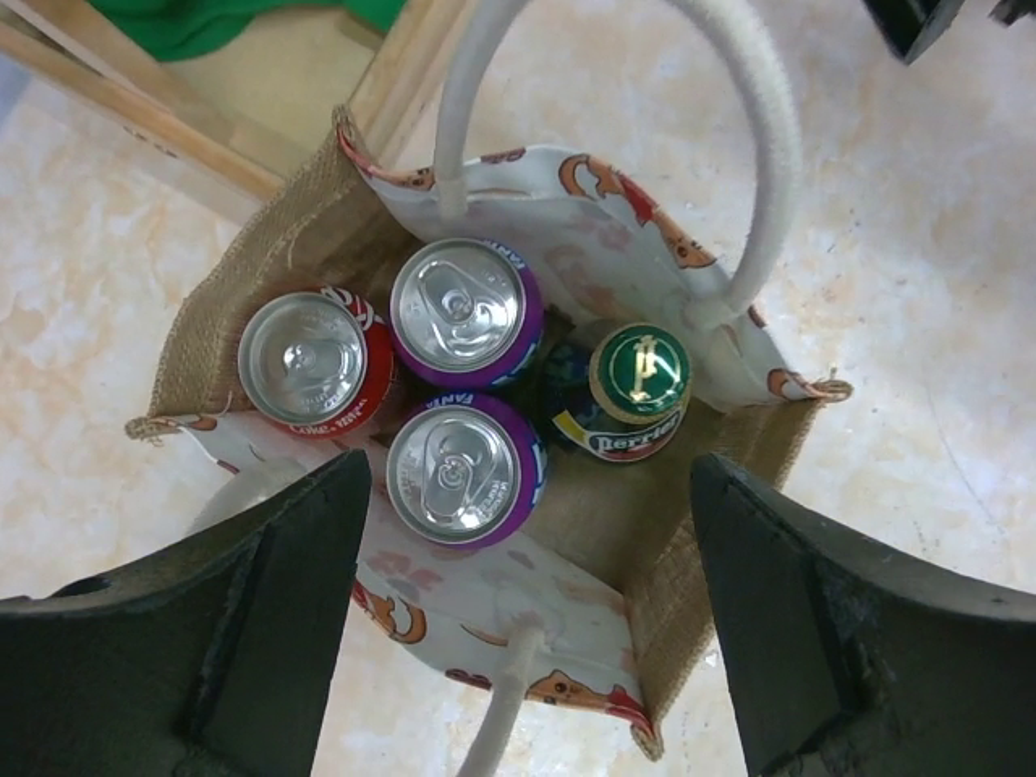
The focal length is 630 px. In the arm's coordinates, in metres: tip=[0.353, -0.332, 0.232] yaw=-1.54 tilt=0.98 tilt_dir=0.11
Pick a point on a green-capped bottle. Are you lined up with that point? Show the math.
Green-capped bottle: pixel (617, 379)
Where the gripper would land if it went straight down: (580, 460)
Error right in the image ≈ 0.021 m
Error up in the image ≈ 0.024 m
Image right, in the arm's axes = (cos(yaw), sin(yaw)) = (cos(-1.54), sin(-1.54)) = (0.031, -1.000)
Image up, in the arm's axes = (-sin(yaw), cos(yaw)) = (1.000, 0.031)
Move = error right · image right + error up · image up = 0.021 · (0.031, -1.000) + 0.024 · (1.000, 0.031) = (0.025, -0.020) m
Goal = tip + move = (0.353, -0.332) + (0.025, -0.020) = (0.378, -0.352) m
Distance to move = √(0.025² + (-0.020)²) = 0.032 m
Lined up (within 0.02 m)? 0.032 ≥ 0.02, so no
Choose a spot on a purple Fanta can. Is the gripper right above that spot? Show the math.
Purple Fanta can: pixel (465, 295)
Where the gripper would land if it went straight down: (580, 460)
Error right in the image ≈ -0.039 m
Error up in the image ≈ 0.066 m
Image right, in the arm's axes = (cos(yaw), sin(yaw)) = (cos(-1.54), sin(-1.54)) = (0.031, -1.000)
Image up, in the arm's axes = (-sin(yaw), cos(yaw)) = (1.000, 0.031)
Move = error right · image right + error up · image up = -0.039 · (0.031, -1.000) + 0.066 · (1.000, 0.031) = (0.065, 0.041) m
Goal = tip + move = (0.353, -0.332) + (0.065, 0.041) = (0.418, -0.291) m
Distance to move = √(0.065² + 0.041²) = 0.077 m
Lined up (within 0.02 m)? 0.077 ≥ 0.02, so no
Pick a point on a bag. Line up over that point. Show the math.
Bag: pixel (585, 614)
Where the gripper would land if it went straight down: (580, 460)
Error right in the image ≈ 0.005 m
Error up in the image ≈ -0.068 m
Image right, in the arm's axes = (cos(yaw), sin(yaw)) = (cos(-1.54), sin(-1.54)) = (0.031, -1.000)
Image up, in the arm's axes = (-sin(yaw), cos(yaw)) = (1.000, 0.031)
Move = error right · image right + error up · image up = 0.005 · (0.031, -1.000) + (-0.068) · (1.000, 0.031) = (-0.068, -0.007) m
Goal = tip + move = (0.353, -0.332) + (-0.068, -0.007) = (0.285, -0.339) m
Distance to move = √((-0.068)² + (-0.007)²) = 0.068 m
Lined up before moving (within 0.02 m)? 0.068 ≥ 0.02, so no
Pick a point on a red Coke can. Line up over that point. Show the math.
Red Coke can: pixel (314, 352)
Where the gripper would land if it went straight down: (580, 460)
Error right in the image ≈ -0.099 m
Error up in the image ≈ 0.044 m
Image right, in the arm's axes = (cos(yaw), sin(yaw)) = (cos(-1.54), sin(-1.54)) = (0.031, -1.000)
Image up, in the arm's axes = (-sin(yaw), cos(yaw)) = (1.000, 0.031)
Move = error right · image right + error up · image up = -0.099 · (0.031, -1.000) + 0.044 · (1.000, 0.031) = (0.041, 0.100) m
Goal = tip + move = (0.353, -0.332) + (0.041, 0.100) = (0.394, -0.232) m
Distance to move = √(0.041² + 0.100²) = 0.108 m
Lined up before moving (within 0.02 m)? 0.108 ≥ 0.02, so no
